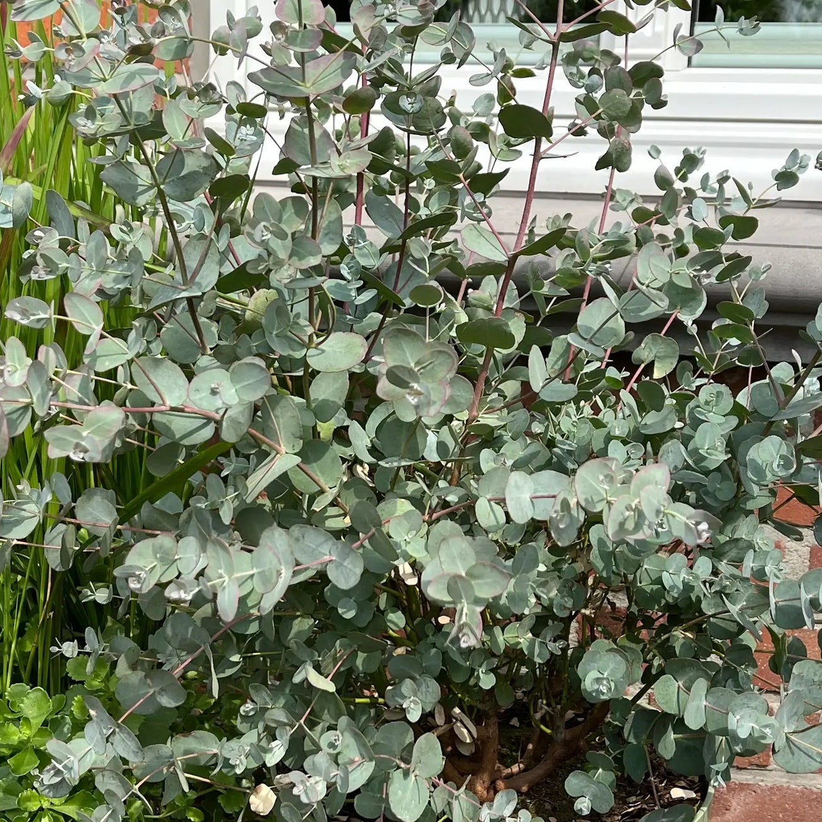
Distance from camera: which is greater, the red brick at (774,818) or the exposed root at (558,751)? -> the red brick
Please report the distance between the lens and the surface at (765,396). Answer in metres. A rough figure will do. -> about 1.5 metres
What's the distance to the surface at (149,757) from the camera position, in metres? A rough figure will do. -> about 1.5 metres
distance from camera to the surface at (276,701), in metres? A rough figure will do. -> about 1.5 metres
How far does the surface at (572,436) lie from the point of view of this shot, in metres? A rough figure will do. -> about 1.6 metres
